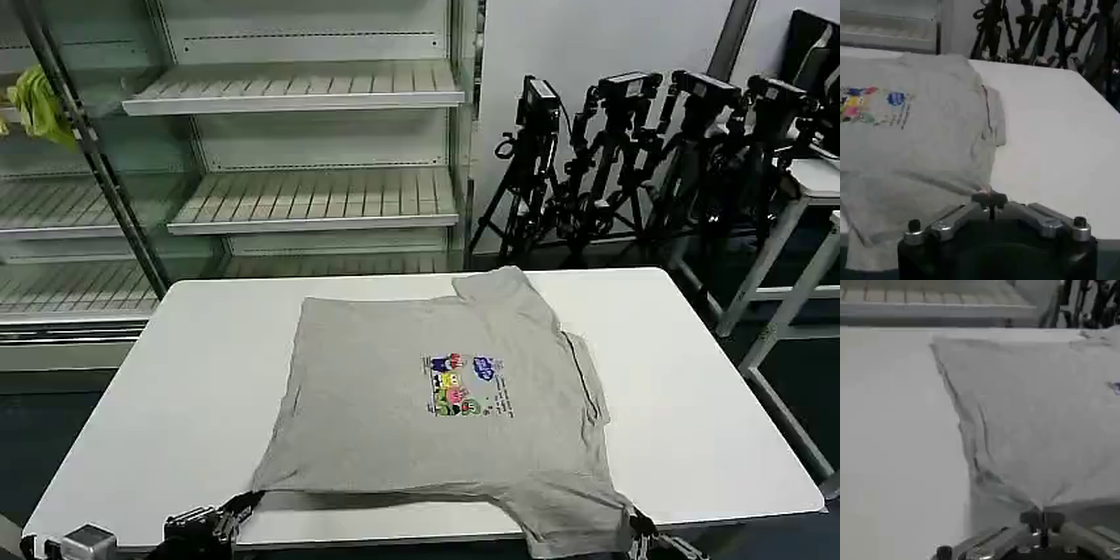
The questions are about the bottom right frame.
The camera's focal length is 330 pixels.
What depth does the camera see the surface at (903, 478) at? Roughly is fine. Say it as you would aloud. Thirty-four centimetres
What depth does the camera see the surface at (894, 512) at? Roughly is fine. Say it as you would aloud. Thirty-one centimetres
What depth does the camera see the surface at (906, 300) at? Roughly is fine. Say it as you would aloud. One hundred six centimetres
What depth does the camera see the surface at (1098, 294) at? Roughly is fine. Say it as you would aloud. One hundred fourteen centimetres
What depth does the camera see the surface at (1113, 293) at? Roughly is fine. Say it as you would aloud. One hundred thirty centimetres
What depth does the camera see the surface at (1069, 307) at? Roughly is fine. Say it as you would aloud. One hundred thirty-nine centimetres
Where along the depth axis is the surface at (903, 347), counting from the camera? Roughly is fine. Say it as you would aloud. Sixty-one centimetres
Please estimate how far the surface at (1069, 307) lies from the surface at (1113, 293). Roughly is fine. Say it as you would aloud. Nineteen centimetres
